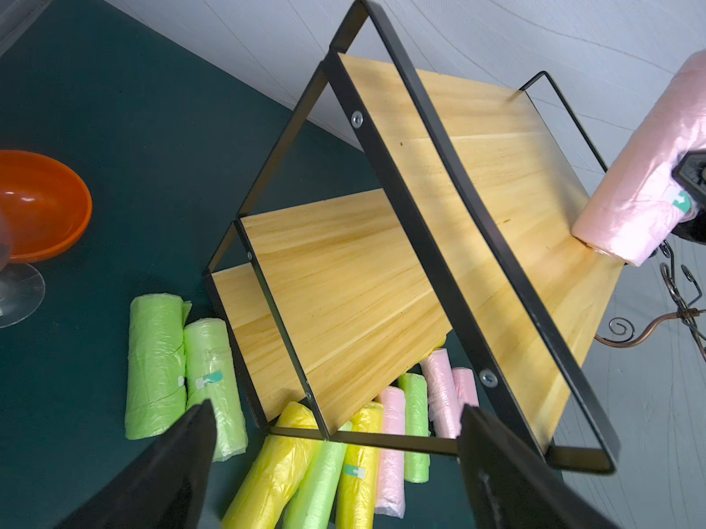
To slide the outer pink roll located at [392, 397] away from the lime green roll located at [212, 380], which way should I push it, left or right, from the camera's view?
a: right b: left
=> a
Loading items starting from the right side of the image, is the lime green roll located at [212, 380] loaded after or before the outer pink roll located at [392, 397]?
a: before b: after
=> b
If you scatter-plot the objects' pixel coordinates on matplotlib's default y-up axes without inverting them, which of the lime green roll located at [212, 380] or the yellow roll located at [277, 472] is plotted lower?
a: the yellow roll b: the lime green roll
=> b
